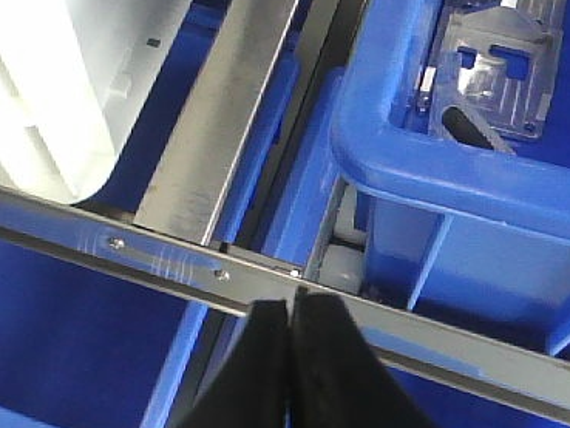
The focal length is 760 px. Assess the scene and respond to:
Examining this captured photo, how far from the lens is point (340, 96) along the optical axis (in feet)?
0.762

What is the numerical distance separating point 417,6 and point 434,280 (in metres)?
0.136

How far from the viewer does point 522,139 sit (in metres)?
0.423

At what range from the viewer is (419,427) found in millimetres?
83

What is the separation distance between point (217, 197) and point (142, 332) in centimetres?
67.3

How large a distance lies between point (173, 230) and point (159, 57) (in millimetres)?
108

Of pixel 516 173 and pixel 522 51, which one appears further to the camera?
pixel 522 51

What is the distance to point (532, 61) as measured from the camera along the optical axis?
43.7 centimetres

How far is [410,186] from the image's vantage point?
0.747 feet

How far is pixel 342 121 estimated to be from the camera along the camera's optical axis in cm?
23.2

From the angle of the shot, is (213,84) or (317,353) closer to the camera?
(317,353)

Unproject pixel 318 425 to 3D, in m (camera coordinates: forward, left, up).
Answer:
(0.090, -0.004, -0.024)

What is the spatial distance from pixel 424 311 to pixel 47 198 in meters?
0.195

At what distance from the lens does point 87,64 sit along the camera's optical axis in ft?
1.224

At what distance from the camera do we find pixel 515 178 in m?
0.225

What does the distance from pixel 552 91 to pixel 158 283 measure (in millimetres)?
244

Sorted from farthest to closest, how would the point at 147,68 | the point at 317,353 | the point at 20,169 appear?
1. the point at 147,68
2. the point at 20,169
3. the point at 317,353

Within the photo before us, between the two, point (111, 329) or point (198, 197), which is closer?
point (198, 197)

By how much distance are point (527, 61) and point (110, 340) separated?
0.712 m

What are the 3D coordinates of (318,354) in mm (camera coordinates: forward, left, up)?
(98, -4, -18)

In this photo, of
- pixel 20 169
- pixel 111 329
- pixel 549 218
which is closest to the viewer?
pixel 549 218

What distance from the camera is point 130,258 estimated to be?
1.214 ft

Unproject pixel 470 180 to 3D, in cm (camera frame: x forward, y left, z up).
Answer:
(22.5, -5.5, 1.0)
